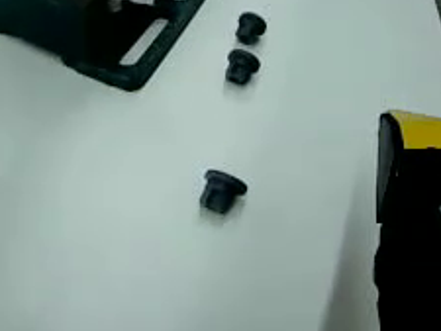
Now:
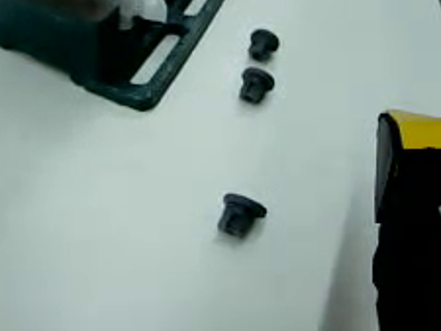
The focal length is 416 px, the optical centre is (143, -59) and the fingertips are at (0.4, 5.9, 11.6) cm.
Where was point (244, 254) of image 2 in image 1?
[228, 231]
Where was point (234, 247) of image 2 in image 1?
[216, 224]
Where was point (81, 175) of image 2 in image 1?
[70, 154]
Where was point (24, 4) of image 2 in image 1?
out of view
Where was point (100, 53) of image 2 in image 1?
[89, 35]
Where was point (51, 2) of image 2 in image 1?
out of view
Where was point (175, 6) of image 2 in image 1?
out of view
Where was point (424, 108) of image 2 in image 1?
[423, 106]
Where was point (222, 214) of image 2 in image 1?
[203, 189]
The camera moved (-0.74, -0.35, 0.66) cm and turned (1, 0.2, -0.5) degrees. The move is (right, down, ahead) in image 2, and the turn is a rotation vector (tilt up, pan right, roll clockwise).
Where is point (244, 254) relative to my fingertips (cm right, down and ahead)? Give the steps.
Same point in image 1: (228, 231)
Lens distortion: too large to triangulate
Estimated depth ≈ 12.2 cm
Right of the camera ≈ 3.9 cm
Down from the camera ≈ 12.0 cm
Offset = (right, down, depth) − fingertips = (3.9, 12.0, 12.2) − (0.4, 5.9, 11.6) = (3.5, 6.1, 0.6) cm
Between the fingers? no
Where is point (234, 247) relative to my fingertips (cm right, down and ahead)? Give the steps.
Same point in image 1: (216, 224)
Lens distortion: too large to triangulate
Estimated depth ≈ 12.5 cm
Right of the camera ≈ 3.5 cm
Down from the camera ≈ 11.8 cm
Offset = (right, down, depth) − fingertips = (3.5, 11.8, 12.5) − (0.4, 5.9, 11.6) = (3.1, 5.9, 0.9) cm
Between the fingers? no
